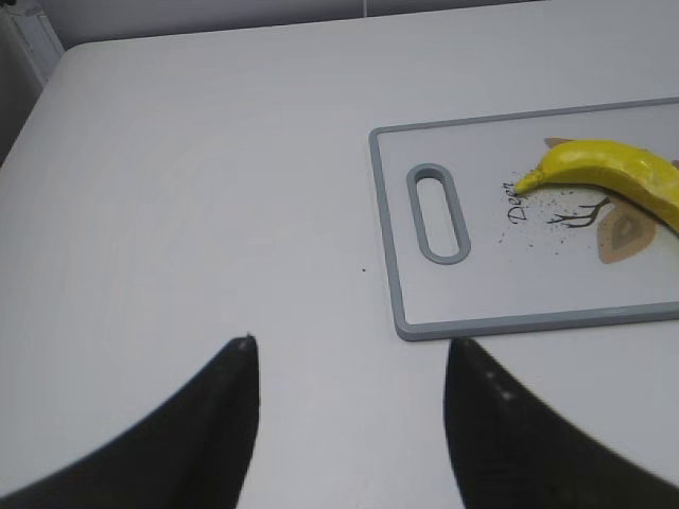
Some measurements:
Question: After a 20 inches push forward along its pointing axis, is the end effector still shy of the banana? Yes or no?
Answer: no

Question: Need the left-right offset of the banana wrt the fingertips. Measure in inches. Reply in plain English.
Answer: Approximately 8.5 inches right.

